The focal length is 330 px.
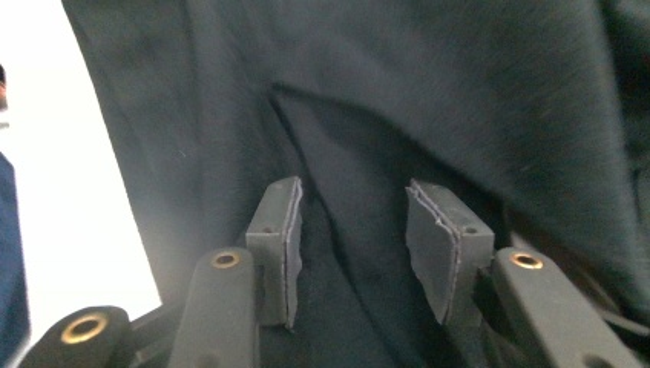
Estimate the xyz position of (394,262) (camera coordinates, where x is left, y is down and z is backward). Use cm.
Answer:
(-2.4, 2.7, -11.3)

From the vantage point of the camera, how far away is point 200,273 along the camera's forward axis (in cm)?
6.4

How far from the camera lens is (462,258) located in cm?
7.2

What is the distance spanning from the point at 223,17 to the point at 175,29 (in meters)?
0.024

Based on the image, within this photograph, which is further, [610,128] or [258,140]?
[258,140]

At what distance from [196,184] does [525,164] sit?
116mm

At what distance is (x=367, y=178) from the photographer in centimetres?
12.9

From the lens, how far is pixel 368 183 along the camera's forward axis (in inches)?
5.05

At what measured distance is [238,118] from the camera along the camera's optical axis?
135 mm

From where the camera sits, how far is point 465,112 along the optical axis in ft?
0.371

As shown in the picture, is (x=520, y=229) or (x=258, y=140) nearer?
(x=520, y=229)

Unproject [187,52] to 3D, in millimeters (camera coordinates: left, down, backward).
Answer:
(65, -62, -158)

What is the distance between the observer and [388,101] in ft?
0.415

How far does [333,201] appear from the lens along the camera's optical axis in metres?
0.123

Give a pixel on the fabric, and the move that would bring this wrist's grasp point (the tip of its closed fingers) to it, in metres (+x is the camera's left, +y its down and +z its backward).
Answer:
(430, 100), offset (-0.030, -0.037, -0.008)

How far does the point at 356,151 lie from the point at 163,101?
0.090 metres

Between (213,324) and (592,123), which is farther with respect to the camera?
(592,123)

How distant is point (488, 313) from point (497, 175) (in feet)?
0.167
